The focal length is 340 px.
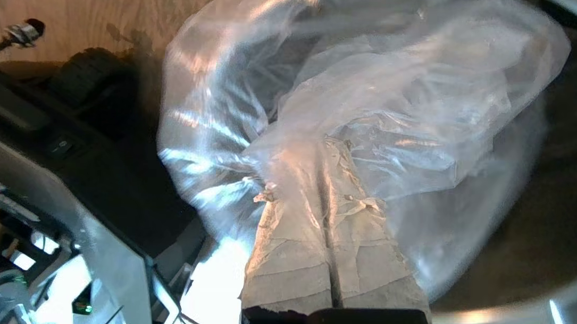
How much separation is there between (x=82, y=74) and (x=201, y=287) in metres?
0.58

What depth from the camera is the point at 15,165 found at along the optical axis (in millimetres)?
380

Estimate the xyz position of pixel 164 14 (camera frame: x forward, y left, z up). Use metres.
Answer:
(0.484, 0.176, 0.210)

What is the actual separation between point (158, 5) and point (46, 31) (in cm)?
26.0

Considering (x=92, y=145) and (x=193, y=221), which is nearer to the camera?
(x=92, y=145)

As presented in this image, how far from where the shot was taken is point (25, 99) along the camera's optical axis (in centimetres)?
41.9

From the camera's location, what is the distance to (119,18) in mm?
516

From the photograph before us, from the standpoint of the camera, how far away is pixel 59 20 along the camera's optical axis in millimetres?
561

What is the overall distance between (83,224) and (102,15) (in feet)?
1.08

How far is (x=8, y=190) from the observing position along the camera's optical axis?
1.391ft

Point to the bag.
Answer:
[358,106]

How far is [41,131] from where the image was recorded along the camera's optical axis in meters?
0.39

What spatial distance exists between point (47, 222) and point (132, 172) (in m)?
0.13

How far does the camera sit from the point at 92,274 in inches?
17.97

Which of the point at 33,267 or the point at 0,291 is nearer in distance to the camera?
the point at 0,291

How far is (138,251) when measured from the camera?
436 millimetres

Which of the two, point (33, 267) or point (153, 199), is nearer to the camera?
point (153, 199)

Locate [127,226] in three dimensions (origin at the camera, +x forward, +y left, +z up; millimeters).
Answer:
(420, 199, -80)
